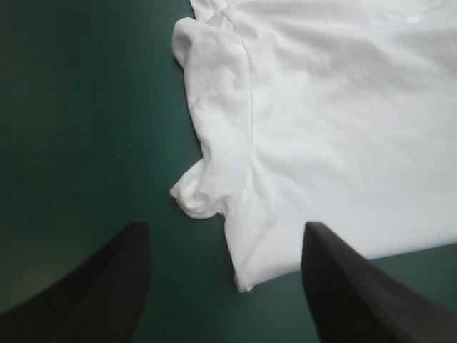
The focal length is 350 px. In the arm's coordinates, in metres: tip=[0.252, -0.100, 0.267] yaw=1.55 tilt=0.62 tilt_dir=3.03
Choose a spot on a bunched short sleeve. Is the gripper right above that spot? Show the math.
Bunched short sleeve: pixel (218, 143)
Where the gripper would land: (215, 245)
Offset right in the image ≈ 0.004 m
Offset up in the image ≈ 0.091 m
Image right, in the arm's axes = (cos(yaw), sin(yaw)) = (cos(1.55), sin(1.55)) = (0.021, 1.000)
Image up, in the arm's axes = (-sin(yaw), cos(yaw)) = (-1.000, 0.021)
Move = offset right × image right + offset up × image up = 0.004 × (0.021, 1.000) + 0.091 × (-1.000, 0.021) = (-0.091, 0.006) m
Goal = tip + move = (0.252, -0.100) + (-0.091, 0.006) = (0.161, -0.094) m
Distance to move = √((-0.091)² + 0.006²) = 0.091 m
Lined up (within 0.02 m)? 0.091 ≥ 0.02, so no
